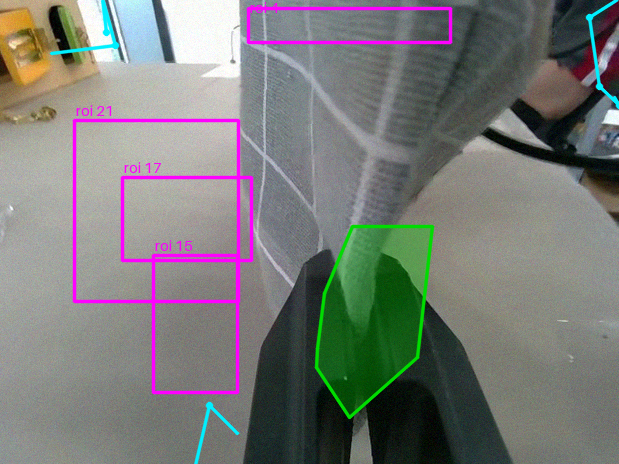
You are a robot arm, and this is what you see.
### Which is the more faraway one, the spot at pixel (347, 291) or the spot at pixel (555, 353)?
The spot at pixel (555, 353)

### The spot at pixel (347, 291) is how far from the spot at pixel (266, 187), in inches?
3.2in

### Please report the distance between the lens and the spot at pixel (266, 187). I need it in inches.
5.5in

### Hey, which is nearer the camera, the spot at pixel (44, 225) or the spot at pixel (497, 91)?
The spot at pixel (497, 91)

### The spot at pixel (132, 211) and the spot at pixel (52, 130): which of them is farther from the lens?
The spot at pixel (52, 130)

